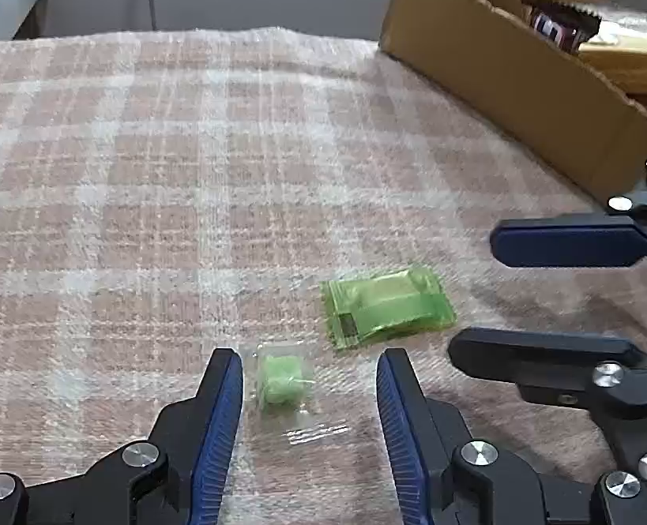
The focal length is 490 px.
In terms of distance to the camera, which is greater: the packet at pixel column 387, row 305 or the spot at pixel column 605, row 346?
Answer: The packet at pixel column 387, row 305
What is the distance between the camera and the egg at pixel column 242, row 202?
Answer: I can't find the egg in this picture.
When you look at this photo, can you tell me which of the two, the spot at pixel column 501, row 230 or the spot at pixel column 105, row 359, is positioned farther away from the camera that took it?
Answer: The spot at pixel column 501, row 230
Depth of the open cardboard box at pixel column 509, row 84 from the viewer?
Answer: Approximately 23.0 centimeters
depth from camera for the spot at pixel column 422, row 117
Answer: Approximately 24.2 centimeters
